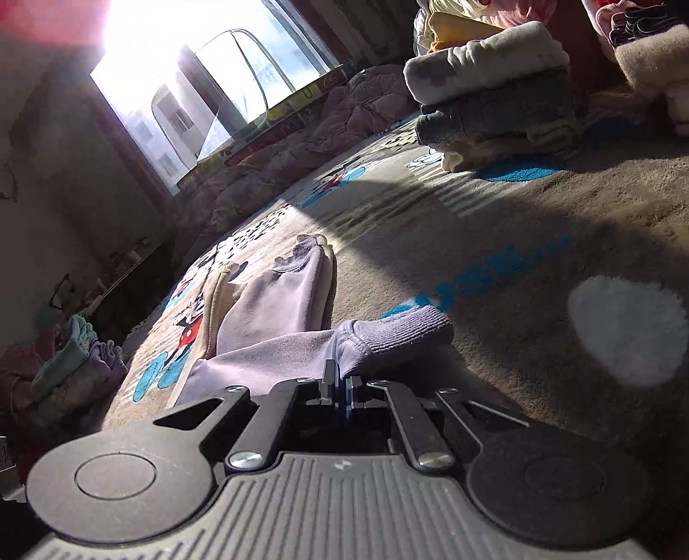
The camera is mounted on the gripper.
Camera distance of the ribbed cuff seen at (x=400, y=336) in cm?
13.6 cm
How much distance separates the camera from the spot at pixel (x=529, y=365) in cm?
13.5 cm
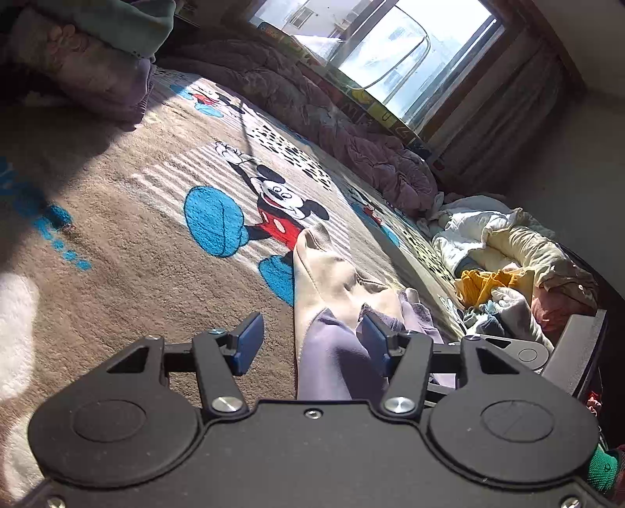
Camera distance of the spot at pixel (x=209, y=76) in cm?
111.4 cm
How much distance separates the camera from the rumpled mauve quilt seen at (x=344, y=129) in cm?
141.5 cm
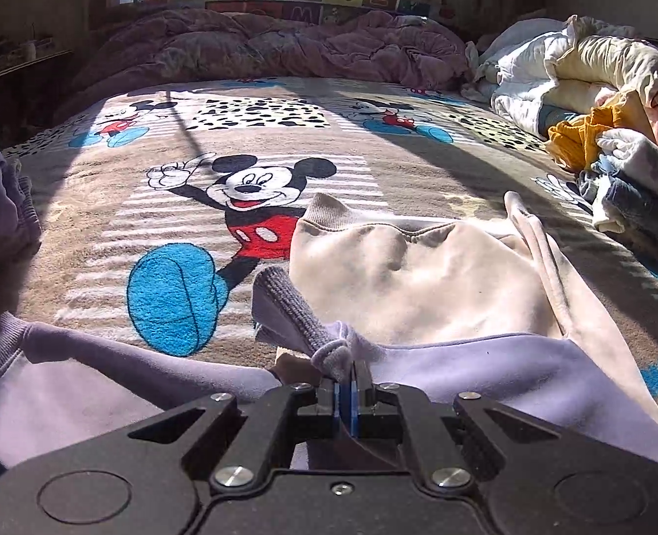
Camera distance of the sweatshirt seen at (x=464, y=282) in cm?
27.7 cm
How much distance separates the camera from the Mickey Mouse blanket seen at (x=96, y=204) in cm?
36.7 cm
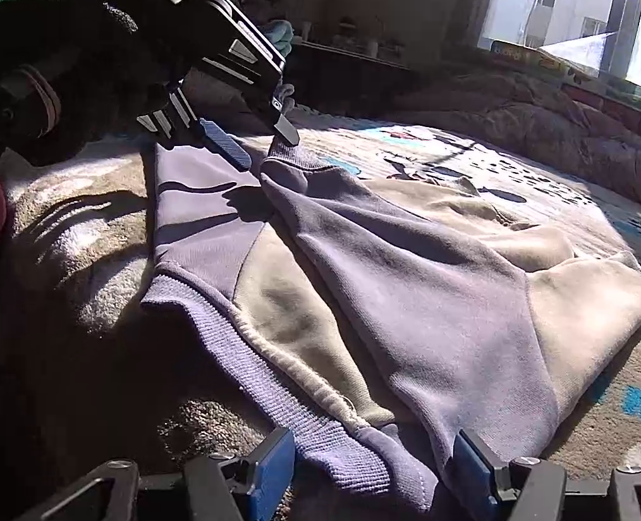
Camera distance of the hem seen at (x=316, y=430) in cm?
16.0 cm
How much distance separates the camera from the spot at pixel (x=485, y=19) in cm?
180.3 cm
